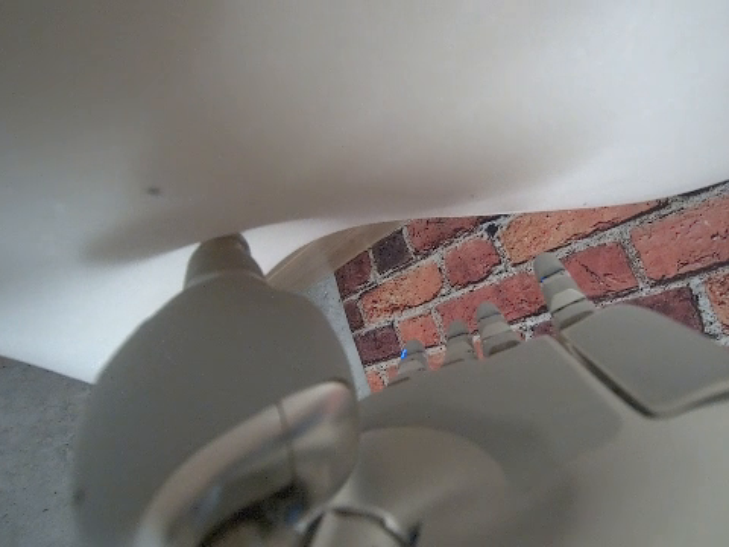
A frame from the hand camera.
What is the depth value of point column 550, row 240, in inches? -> Roughly 16.5 inches from the viewpoint.
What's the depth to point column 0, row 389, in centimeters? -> The camera is 46.1 centimeters from point column 0, row 389.
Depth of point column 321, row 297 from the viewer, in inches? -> It's roughly 31.3 inches from the lens.
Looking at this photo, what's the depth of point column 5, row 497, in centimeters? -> I'd estimate 43.5 centimeters.
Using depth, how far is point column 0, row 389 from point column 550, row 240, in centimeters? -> 70.5 centimeters
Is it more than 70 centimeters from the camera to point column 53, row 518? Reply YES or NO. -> NO
